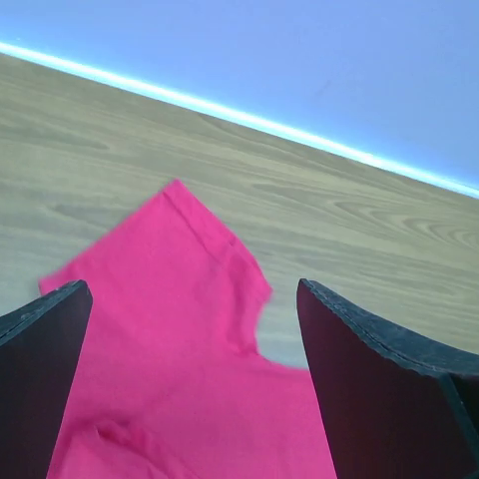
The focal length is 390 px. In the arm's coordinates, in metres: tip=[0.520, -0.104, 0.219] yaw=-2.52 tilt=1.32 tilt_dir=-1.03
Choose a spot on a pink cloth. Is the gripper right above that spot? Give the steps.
Pink cloth: at (178, 398)
Going straight down, the gripper lands at: (131, 357)
Gap right in the image: about 0.039 m
Gap up in the image: about -0.031 m
Image right, in the arm's axes = (cos(yaw), sin(yaw)) = (cos(-2.52), sin(-2.52)) = (-0.813, -0.582)
Image up, in the arm's axes = (-sin(yaw), cos(yaw)) = (0.582, -0.813)
Move = gap right * image right + gap up * image up = 0.039 * (-0.813, -0.582) + (-0.031) * (0.582, -0.813) = (-0.050, 0.003) m
Goal = tip + move = (0.520, -0.104) + (-0.050, 0.003) = (0.470, -0.101) m
Distance to move = sqrt((-0.050)^2 + 0.003^2) = 0.050 m
Lined up (within 0.02 m)? 0.050 >= 0.02, so no
